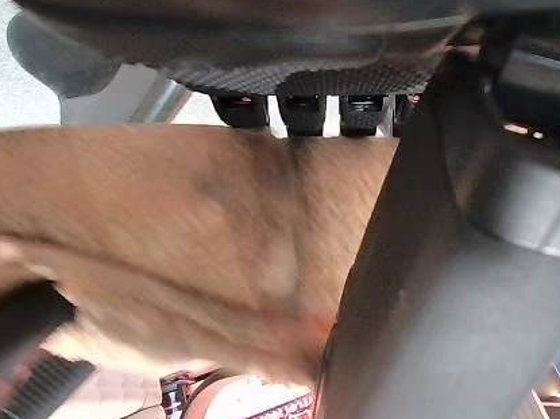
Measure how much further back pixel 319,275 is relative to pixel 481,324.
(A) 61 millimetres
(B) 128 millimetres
A
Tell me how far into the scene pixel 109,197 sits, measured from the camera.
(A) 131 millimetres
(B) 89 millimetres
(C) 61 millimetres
A
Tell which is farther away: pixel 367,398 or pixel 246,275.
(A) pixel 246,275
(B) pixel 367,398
A
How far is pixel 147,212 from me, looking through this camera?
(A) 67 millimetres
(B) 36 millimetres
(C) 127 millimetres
C
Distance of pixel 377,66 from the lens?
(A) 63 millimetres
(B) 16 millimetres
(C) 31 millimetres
A
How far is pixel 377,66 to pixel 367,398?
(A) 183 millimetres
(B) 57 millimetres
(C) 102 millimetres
B
